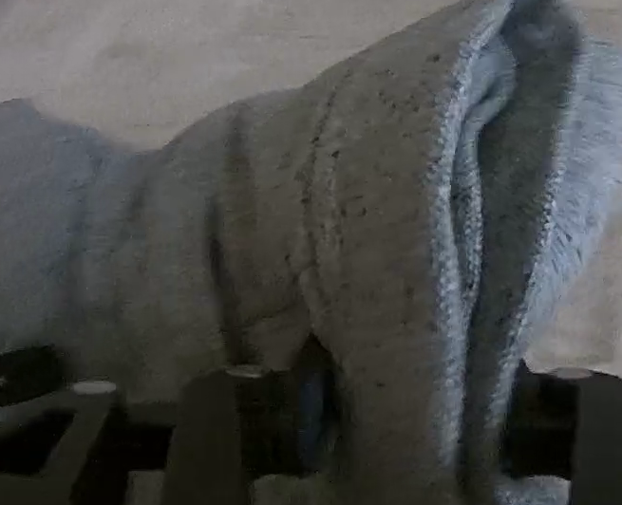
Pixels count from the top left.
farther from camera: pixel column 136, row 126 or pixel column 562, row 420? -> pixel column 136, row 126
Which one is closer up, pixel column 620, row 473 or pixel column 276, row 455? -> pixel column 620, row 473
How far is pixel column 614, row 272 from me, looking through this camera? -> 24 cm
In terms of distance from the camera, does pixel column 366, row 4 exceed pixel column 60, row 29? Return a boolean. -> false
